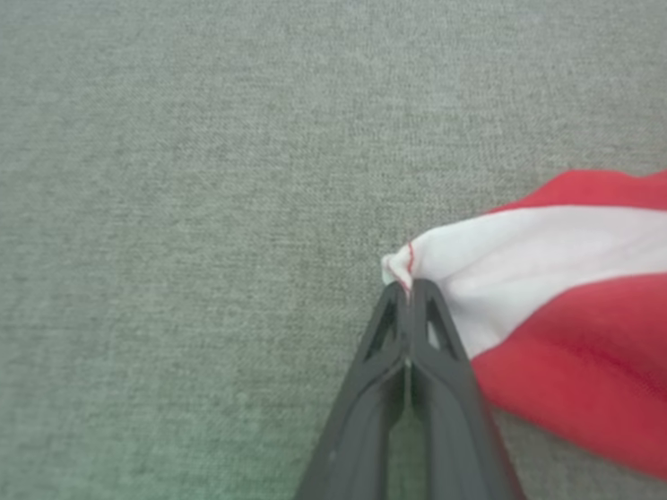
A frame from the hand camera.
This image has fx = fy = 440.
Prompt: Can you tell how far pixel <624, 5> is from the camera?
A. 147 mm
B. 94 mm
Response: A

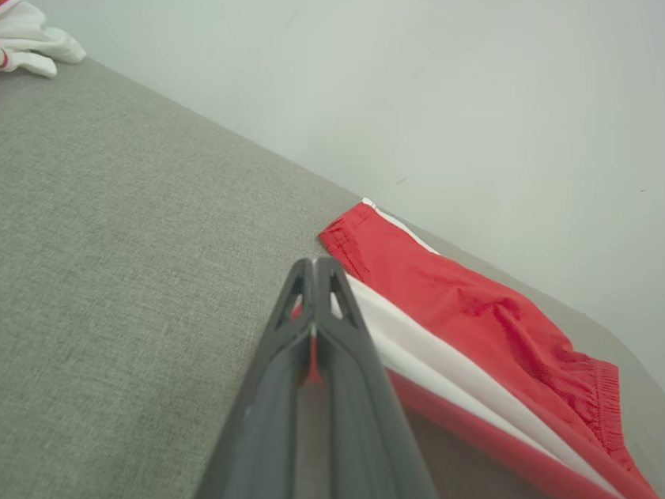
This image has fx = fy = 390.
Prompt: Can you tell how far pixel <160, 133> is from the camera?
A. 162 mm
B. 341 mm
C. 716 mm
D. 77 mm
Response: B

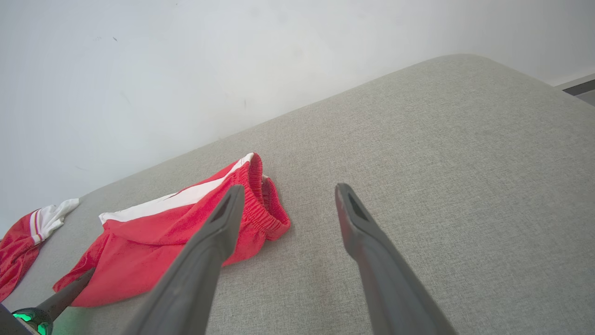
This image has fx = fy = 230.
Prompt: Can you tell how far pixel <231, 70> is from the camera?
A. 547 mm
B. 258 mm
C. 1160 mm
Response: A

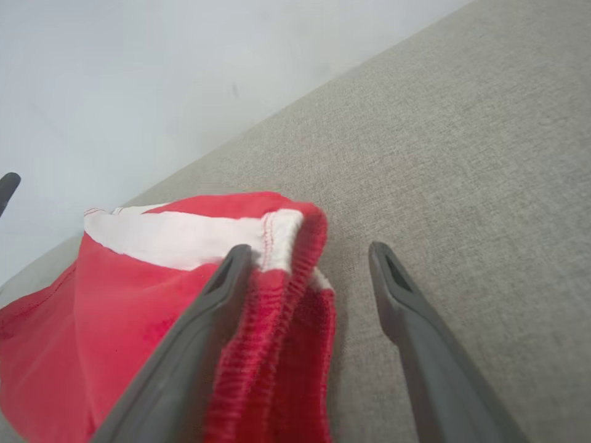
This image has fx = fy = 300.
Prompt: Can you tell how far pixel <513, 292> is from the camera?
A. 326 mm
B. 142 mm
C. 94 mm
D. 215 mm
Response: C

